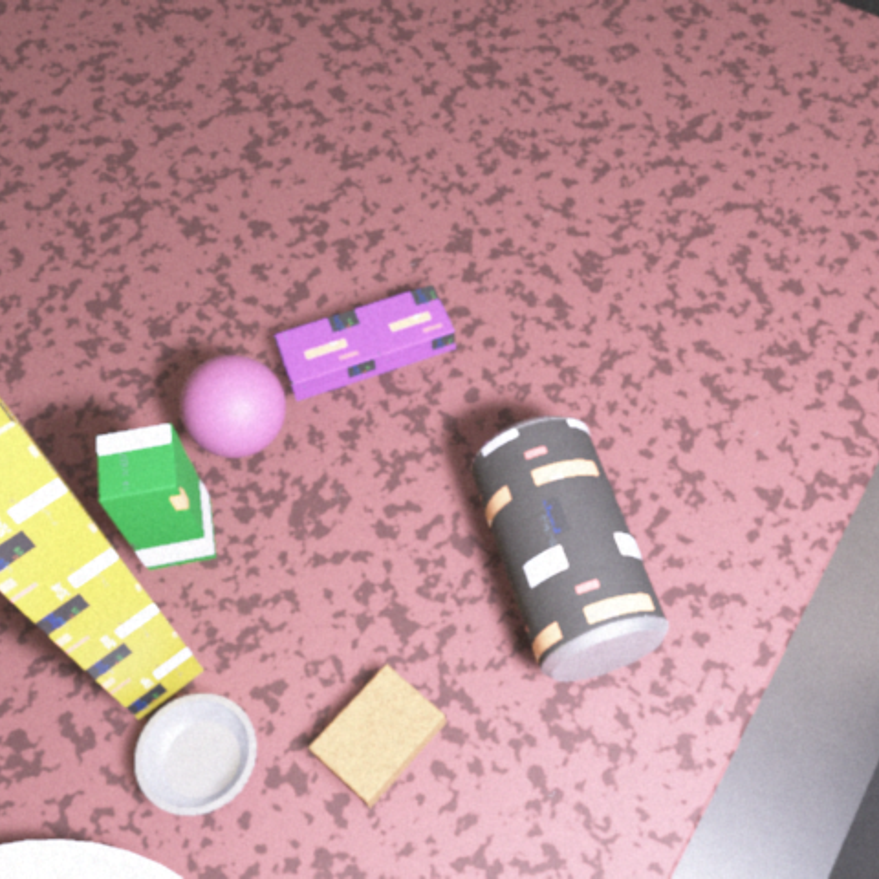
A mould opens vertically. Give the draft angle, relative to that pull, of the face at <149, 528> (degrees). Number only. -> 0
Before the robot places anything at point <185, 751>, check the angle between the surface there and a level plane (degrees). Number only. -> 0
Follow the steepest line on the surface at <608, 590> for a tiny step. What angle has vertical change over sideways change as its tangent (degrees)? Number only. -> 9
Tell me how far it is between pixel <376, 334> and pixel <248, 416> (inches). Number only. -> 3.9
